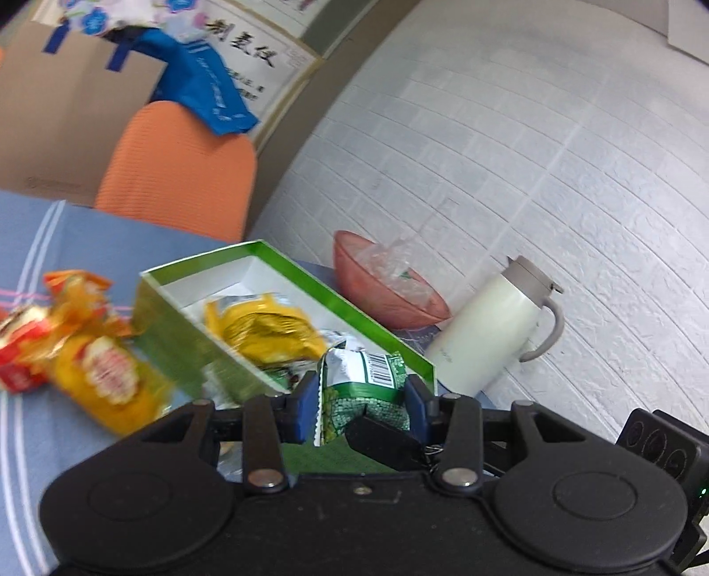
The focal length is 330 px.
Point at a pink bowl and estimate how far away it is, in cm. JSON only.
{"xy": [370, 294], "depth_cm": 50.6}
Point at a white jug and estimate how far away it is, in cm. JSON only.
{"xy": [488, 332], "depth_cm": 50.3}
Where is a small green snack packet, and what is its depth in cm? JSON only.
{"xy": [360, 383], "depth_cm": 14.3}
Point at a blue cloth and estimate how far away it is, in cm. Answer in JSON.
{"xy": [195, 79], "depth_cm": 48.7}
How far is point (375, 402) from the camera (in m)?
0.139
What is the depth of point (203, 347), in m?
0.209
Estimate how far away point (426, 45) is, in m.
0.771
